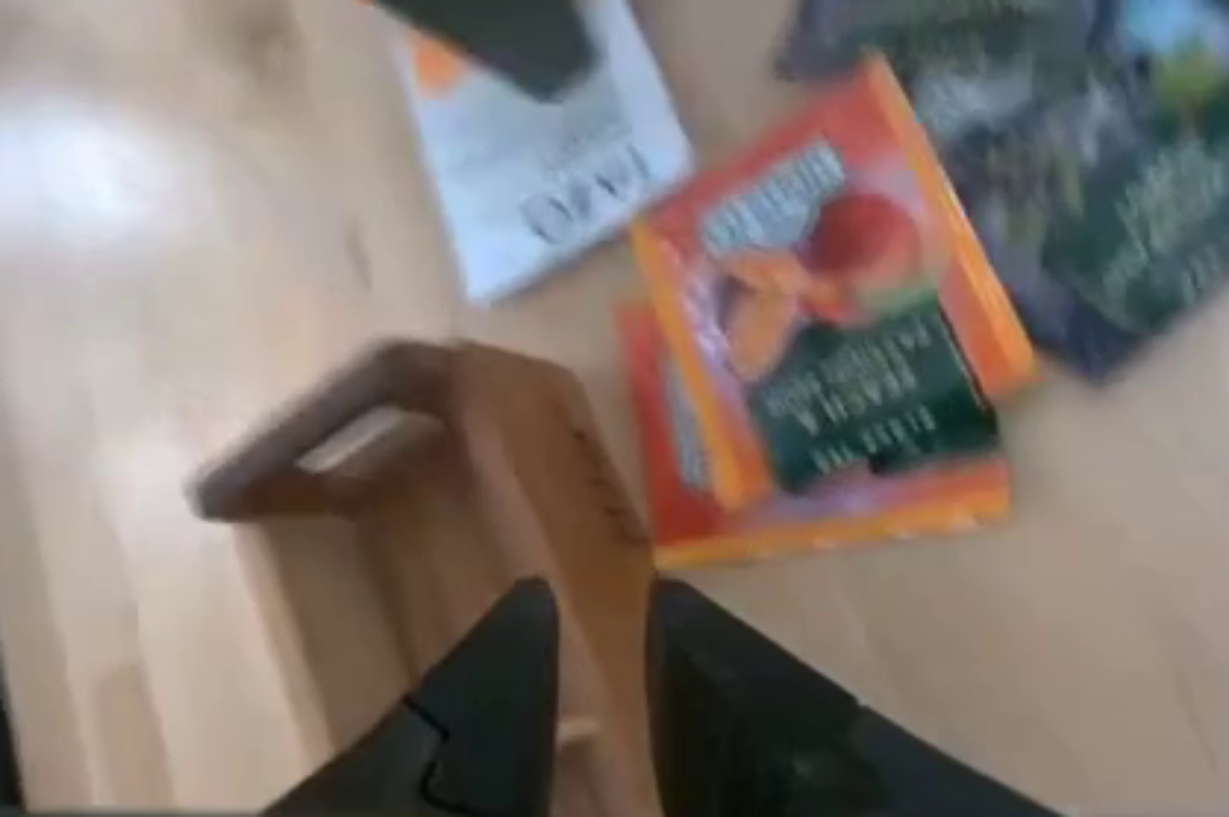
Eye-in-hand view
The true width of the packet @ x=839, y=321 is 6.5 centimeters.
